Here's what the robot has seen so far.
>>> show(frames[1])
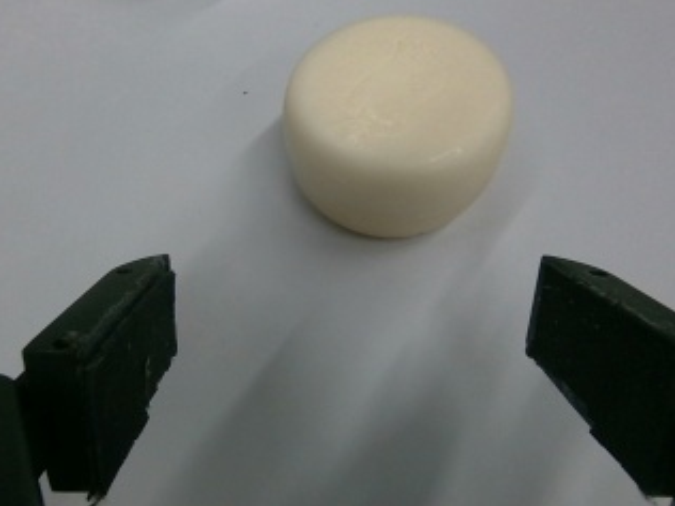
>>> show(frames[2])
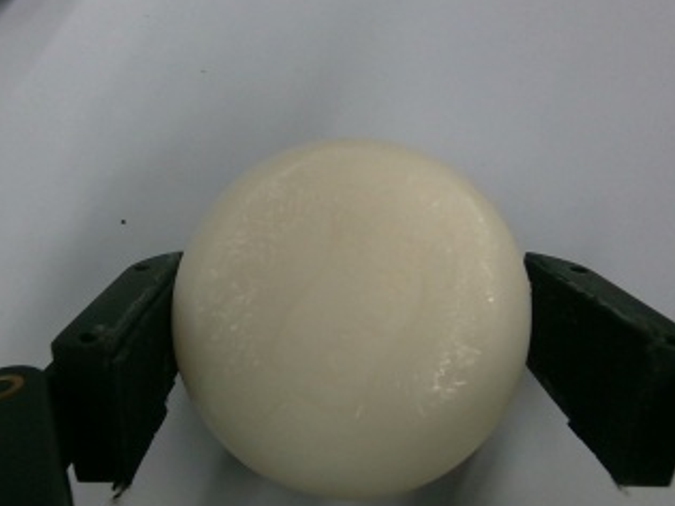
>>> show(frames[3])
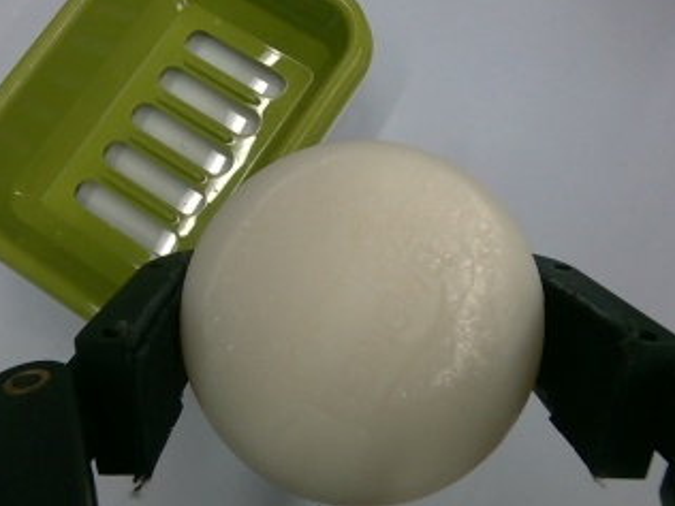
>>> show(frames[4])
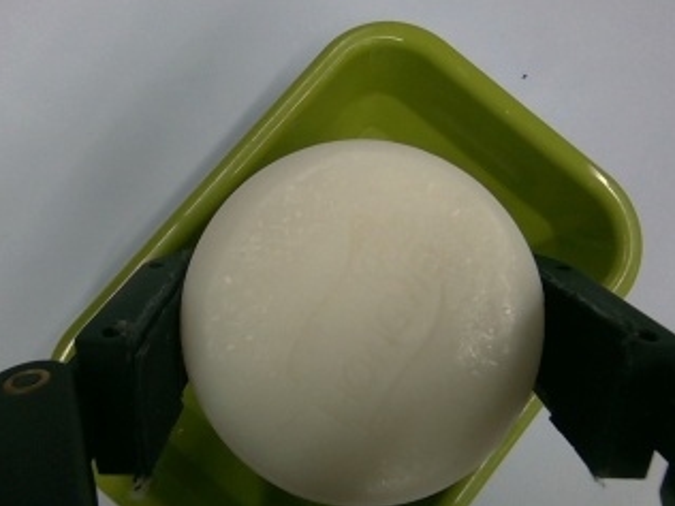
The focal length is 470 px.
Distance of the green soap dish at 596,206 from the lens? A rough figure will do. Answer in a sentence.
The depth of the green soap dish at 596,206 is 118 millimetres.
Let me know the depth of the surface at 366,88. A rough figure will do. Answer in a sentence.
The range from the camera to the surface at 366,88 is 131 millimetres.
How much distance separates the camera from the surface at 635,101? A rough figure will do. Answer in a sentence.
Relative to the camera, the surface at 635,101 sits at a depth of 162 millimetres.
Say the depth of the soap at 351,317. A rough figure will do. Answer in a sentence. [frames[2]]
The soap at 351,317 has a depth from the camera of 71 millimetres.
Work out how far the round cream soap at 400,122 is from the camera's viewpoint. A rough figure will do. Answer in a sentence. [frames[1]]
The distance from the camera to the round cream soap at 400,122 is 122 millimetres.
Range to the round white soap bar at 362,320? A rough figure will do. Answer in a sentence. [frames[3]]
The depth of the round white soap bar at 362,320 is 74 millimetres.
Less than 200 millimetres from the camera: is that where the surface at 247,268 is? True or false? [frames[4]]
true
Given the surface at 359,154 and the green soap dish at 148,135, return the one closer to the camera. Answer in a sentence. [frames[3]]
Of the two, the surface at 359,154 and the green soap dish at 148,135, the one nearest the camera is the surface at 359,154.
